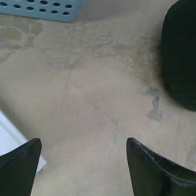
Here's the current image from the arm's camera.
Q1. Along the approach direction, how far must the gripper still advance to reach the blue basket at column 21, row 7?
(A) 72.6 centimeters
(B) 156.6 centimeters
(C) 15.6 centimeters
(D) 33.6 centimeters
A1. C

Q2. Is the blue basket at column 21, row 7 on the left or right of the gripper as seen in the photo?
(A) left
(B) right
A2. A

